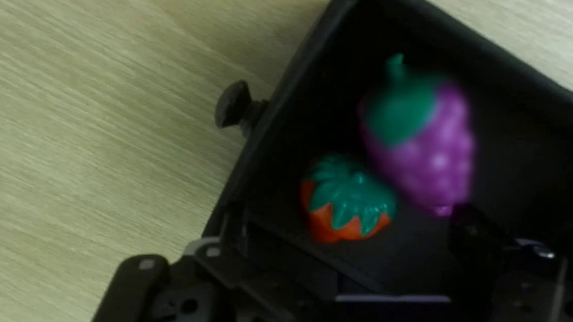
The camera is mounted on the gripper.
Depth ordering question: the purple plastic grapes at <433, 151> in front of the red strawberry at <347, 209> relative to the camera?
Options: Yes | No
Yes
Depth ordering question: the point at <504, 102> in front of the point at <2, 262> relative to the camera?
Options: No | Yes
Yes
Is the point at <498, 157> less than 0.36 m out from the lens?
Options: No | Yes
Yes
How far does the camera sit from the point at <534, 29>?
Options: 0.08 m | 0.17 m
0.17 m
